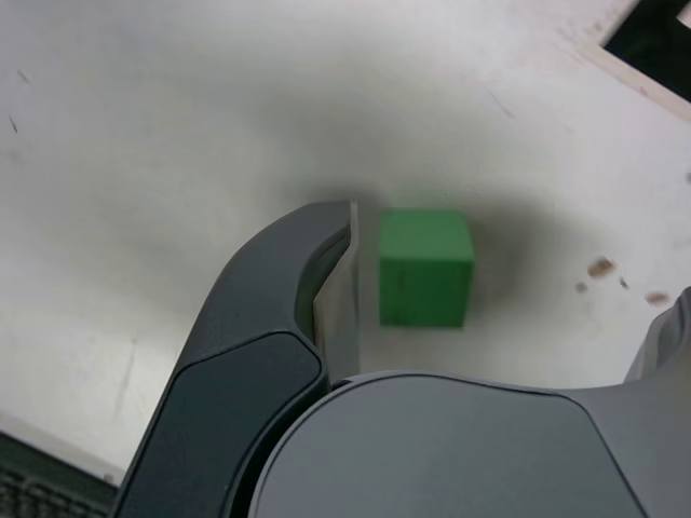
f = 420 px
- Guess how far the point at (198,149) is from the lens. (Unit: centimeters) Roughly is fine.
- I'd say 19 centimeters.
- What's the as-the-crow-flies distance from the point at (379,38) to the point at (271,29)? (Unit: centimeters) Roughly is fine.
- Roughly 4 centimeters.
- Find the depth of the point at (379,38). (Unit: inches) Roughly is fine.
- 6 inches from the camera.
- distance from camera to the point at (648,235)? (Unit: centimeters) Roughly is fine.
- 20 centimeters or so.
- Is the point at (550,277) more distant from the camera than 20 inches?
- No.
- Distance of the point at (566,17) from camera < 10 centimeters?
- No.
